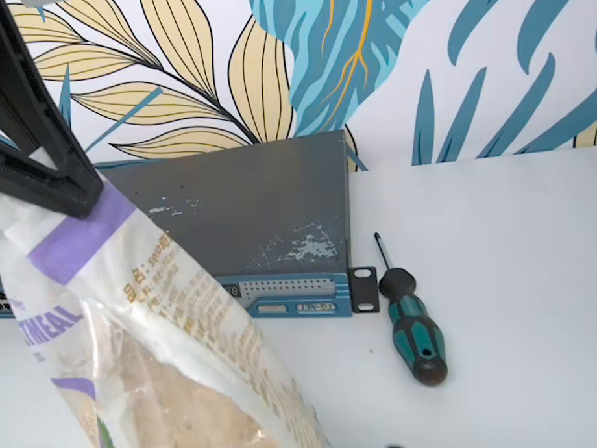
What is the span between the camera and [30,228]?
0.119 m

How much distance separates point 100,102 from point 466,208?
50.1cm

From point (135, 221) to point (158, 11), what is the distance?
0.514 meters

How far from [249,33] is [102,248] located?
0.500 meters

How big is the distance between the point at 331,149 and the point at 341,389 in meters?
0.302

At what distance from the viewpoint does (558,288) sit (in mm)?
396

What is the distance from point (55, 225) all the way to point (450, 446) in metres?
0.262

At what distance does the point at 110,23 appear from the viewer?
0.569 meters

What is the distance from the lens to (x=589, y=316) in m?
0.371

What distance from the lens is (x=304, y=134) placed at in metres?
0.625

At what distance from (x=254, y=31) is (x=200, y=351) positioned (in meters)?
0.510

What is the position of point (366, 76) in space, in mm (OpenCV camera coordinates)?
(75, -169, 586)

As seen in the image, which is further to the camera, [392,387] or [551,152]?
[551,152]

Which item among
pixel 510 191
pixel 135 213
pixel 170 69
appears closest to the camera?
pixel 135 213

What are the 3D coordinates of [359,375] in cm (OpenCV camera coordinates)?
(3.8, 10.1, 34.1)

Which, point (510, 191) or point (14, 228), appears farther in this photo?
point (510, 191)

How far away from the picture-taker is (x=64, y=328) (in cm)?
12.5

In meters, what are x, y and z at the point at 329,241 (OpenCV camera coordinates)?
(0.021, 0.014, 0.406)

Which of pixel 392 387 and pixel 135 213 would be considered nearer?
pixel 135 213

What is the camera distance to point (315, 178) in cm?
51.1

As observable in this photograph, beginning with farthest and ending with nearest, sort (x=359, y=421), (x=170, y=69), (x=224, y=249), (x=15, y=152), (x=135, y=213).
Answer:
(x=170, y=69), (x=224, y=249), (x=359, y=421), (x=135, y=213), (x=15, y=152)

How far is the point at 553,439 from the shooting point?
0.297 m

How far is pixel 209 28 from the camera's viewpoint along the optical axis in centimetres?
56.8
